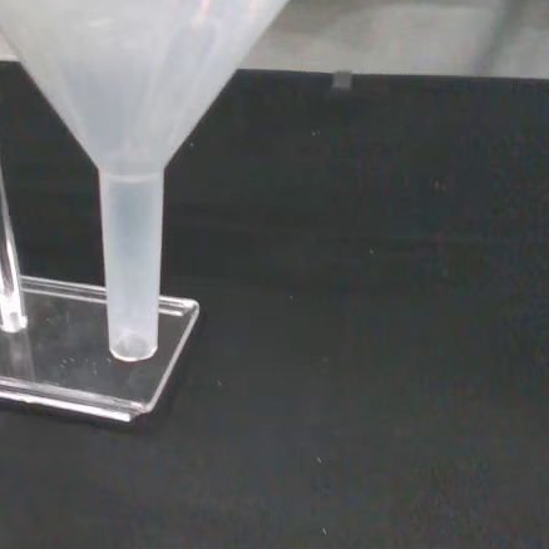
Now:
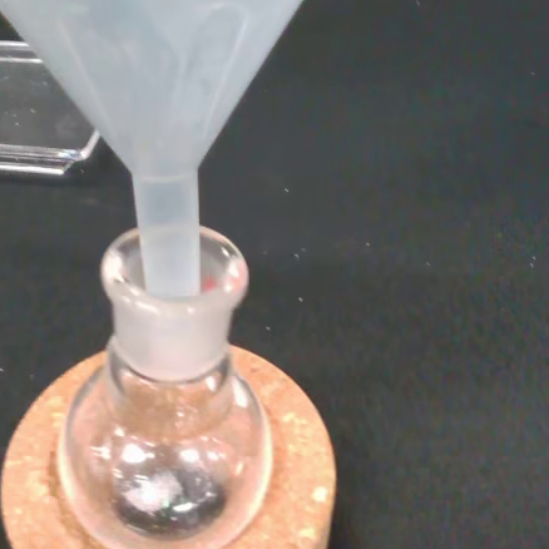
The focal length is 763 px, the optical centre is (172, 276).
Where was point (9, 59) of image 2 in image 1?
[91, 300]
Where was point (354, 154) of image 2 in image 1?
[381, 430]
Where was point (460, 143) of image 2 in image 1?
[476, 429]
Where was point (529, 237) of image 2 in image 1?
[531, 535]
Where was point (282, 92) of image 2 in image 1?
[323, 358]
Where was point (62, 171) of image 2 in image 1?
[128, 418]
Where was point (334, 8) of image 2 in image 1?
[373, 276]
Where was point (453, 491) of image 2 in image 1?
out of view
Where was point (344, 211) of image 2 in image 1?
[369, 488]
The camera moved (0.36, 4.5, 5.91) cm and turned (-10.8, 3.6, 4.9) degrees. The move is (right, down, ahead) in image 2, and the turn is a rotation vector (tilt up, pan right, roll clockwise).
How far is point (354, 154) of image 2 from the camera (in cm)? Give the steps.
Match in image 1: (381, 430)
Lens distortion: small
With the camera's turn undone = (381, 430) rotated by (10.8, -3.6, -4.9) degrees = (333, 267)
Parallax in y = 267 - 154 = 113 px
Pixels from centre = 267 - 276 = -9 px
Depth = (focal length · move down - pixels from centre · move ahead) / parallax = (763 · 4.5 - (-9) · 5.91) / 113 = (3433.5 - (-53.19)) / 113 = 3486.69 / 113 = 30.9 cm
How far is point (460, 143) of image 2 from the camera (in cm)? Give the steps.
Match in image 1: (476, 429)
Lens distortion: small
With the camera's turn undone = (476, 429) rotated by (10.8, -3.6, -4.9) degrees = (423, 258)
Parallax in y = 258 - 143 = 115 px
Pixels from centre = 258 - 276 = -18 px
Depth = (focal length · move down - pixels from centre · move ahead) / parallax = (763 · 4.5 - (-18) · 5.91) / 115 = (3433.5 - (-106.38)) / 115 = 3539.88 / 115 = 30.8 cm
